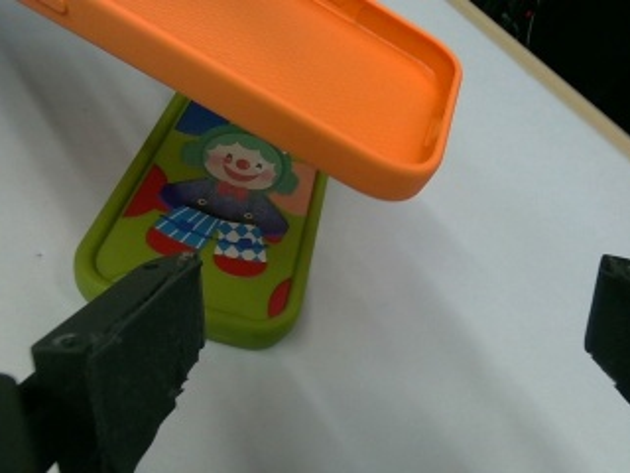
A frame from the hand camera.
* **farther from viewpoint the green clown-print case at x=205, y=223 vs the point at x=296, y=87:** green clown-print case at x=205, y=223
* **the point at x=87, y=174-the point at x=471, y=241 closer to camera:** point at x=87, y=174
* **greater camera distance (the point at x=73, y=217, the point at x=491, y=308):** point at x=491, y=308
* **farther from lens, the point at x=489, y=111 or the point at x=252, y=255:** point at x=489, y=111
